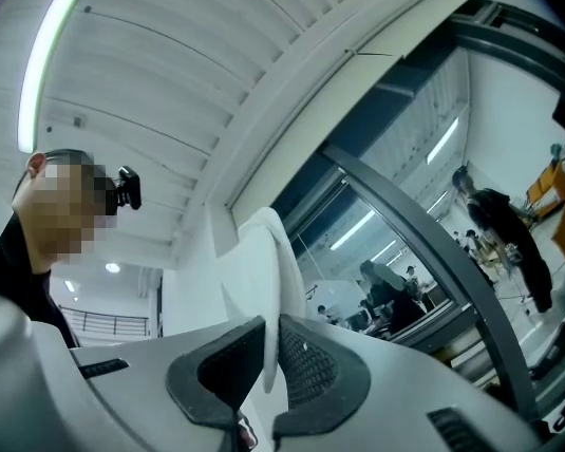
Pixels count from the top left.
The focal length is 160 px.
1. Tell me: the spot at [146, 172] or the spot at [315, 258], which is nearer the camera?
the spot at [315, 258]
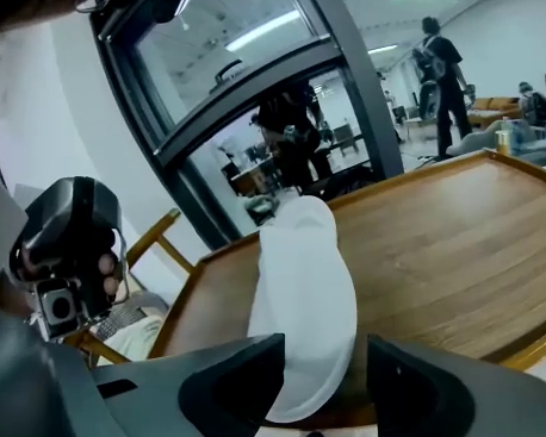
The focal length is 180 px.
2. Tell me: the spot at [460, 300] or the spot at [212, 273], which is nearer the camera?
the spot at [460, 300]
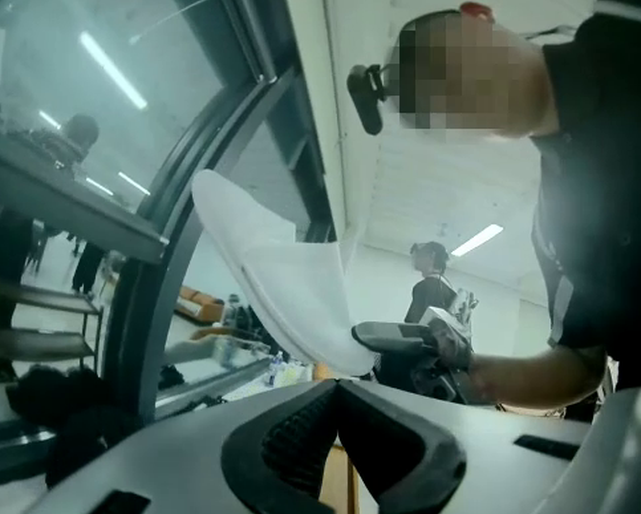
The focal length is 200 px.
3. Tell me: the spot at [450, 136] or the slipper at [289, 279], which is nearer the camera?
the slipper at [289, 279]
